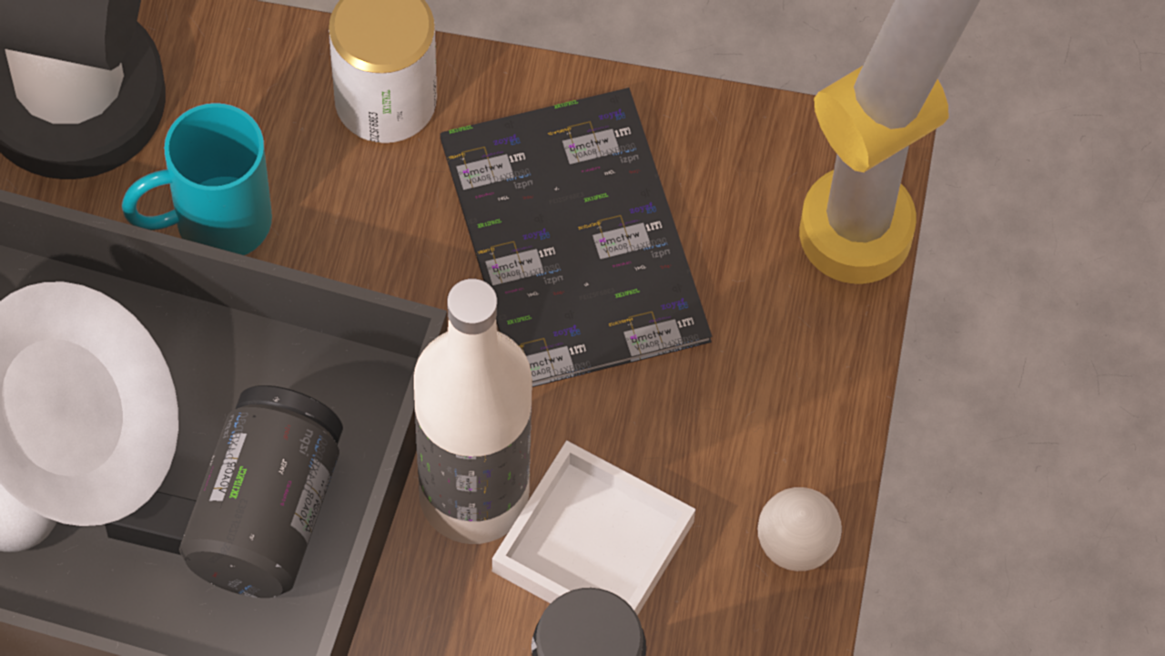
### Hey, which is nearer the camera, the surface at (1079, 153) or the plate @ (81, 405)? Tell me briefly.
That would be the plate @ (81, 405).

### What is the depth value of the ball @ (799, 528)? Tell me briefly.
The camera is 2.38 m from the ball @ (799, 528).

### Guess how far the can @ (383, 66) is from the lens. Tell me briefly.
Estimated at 2.46 m.

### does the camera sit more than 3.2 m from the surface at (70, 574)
No.

